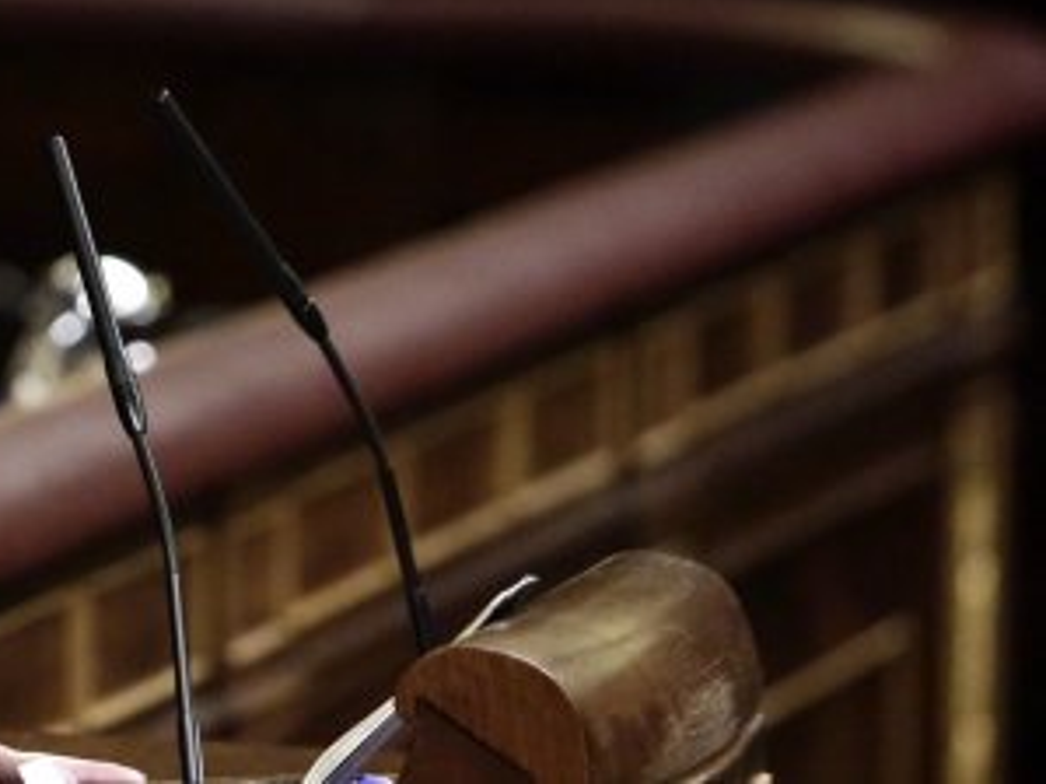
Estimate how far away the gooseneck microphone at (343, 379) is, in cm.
824.2
